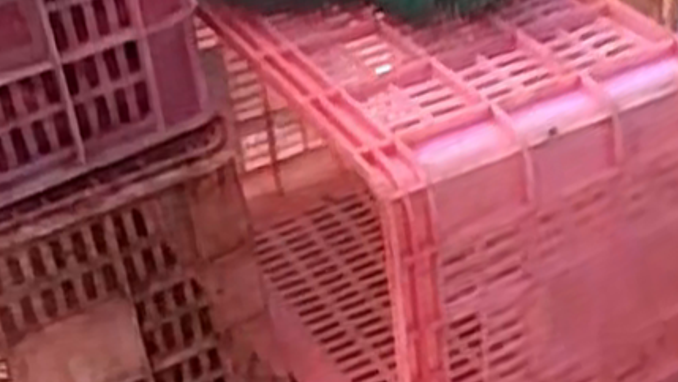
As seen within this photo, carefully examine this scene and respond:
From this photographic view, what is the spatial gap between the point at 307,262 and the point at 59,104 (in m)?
0.459

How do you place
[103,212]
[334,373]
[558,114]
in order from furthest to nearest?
[334,373], [103,212], [558,114]

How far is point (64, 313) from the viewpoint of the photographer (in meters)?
0.989

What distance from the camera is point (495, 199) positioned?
0.843m

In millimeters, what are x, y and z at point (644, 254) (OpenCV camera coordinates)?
(237, 50, 944)

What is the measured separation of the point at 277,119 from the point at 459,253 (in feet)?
1.763

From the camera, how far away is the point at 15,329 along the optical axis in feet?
3.166

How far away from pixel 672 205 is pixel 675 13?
48.6 centimetres

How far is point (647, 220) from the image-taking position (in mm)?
925

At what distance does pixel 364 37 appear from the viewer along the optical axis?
99.5 centimetres

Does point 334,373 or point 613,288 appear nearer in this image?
point 613,288

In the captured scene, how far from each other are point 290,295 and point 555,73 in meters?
0.478

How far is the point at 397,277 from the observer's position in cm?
83.6

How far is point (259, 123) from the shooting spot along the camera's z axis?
1340mm

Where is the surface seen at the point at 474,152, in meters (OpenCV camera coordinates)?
(0.094, -0.027, 0.841)

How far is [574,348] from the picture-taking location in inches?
37.88

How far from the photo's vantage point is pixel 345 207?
4.450 ft

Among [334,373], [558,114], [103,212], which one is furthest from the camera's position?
[334,373]

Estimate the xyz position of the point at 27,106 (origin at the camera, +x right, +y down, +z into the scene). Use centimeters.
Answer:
(-23.1, -6.3, 91.6)

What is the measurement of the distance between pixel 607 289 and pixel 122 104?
40.3cm

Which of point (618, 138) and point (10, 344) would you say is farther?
point (10, 344)

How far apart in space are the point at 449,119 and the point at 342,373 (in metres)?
0.415
